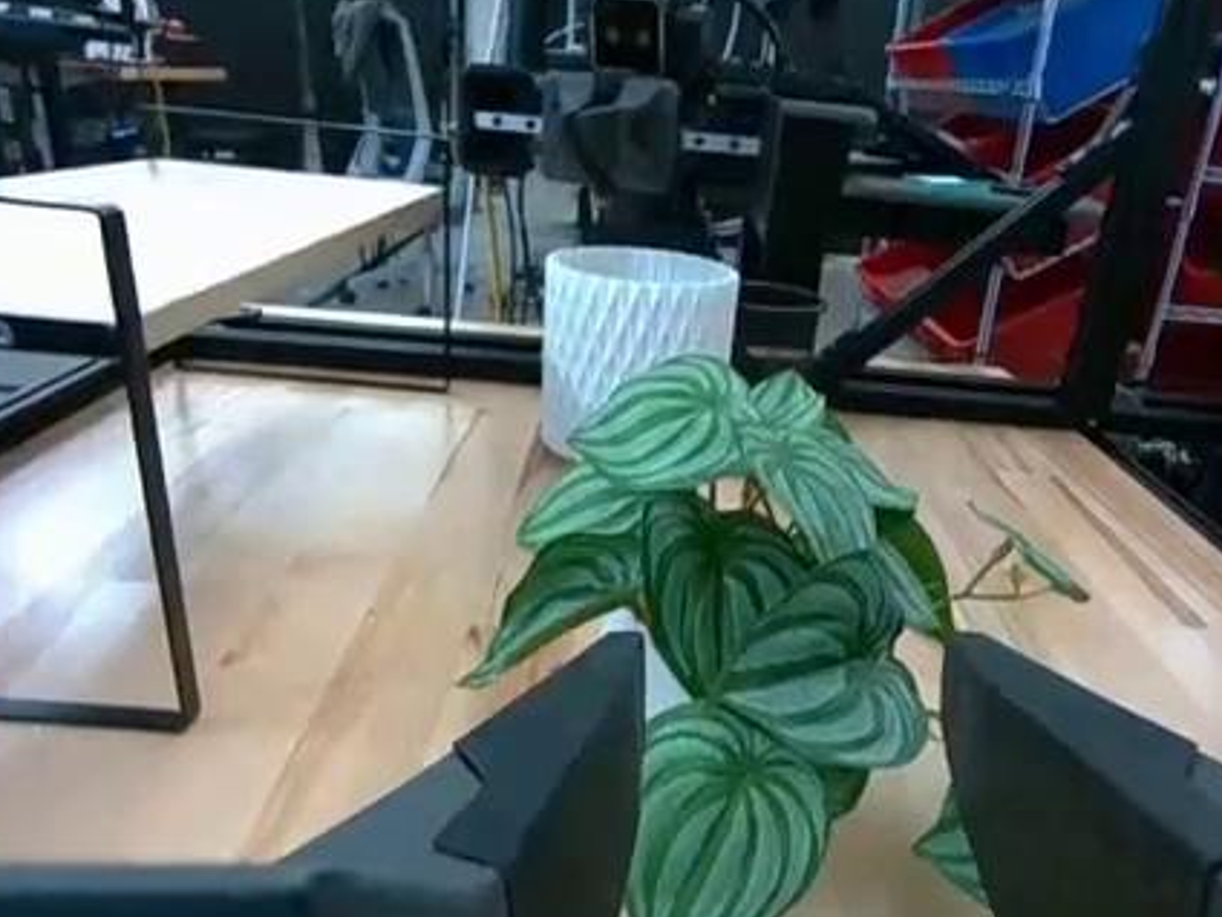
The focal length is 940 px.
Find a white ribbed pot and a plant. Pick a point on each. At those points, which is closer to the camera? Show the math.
White ribbed pot: at (638, 301), depth ≈ 59.0 cm
Plant: at (779, 661), depth ≈ 25.0 cm
Depths: 25.0 < 59.0
Closer: plant
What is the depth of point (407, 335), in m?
0.808
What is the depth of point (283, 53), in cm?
304.6
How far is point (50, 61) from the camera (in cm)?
301.3
